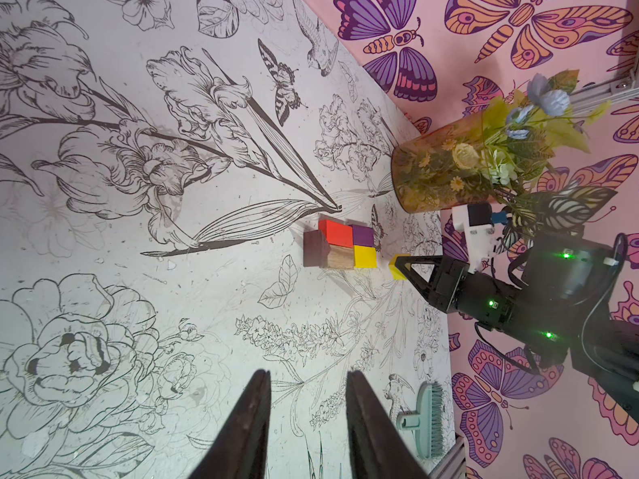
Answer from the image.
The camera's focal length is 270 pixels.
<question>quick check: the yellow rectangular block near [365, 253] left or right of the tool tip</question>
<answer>Hmm, right.</answer>
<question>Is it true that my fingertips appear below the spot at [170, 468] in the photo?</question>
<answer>No.</answer>
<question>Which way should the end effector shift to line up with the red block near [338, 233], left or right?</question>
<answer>Right, I think.</answer>
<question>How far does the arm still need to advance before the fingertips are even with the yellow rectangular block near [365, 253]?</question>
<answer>It's 30.0 cm.</answer>
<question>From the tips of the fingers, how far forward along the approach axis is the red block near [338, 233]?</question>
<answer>The red block near [338, 233] is 27.4 cm ahead.</answer>
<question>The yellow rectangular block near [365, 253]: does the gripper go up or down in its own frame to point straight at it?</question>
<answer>Go down.</answer>
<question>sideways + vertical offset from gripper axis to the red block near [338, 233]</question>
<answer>Move the gripper 3.8 cm to the right and 8.4 cm down.</answer>
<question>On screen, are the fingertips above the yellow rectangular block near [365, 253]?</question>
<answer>No.</answer>
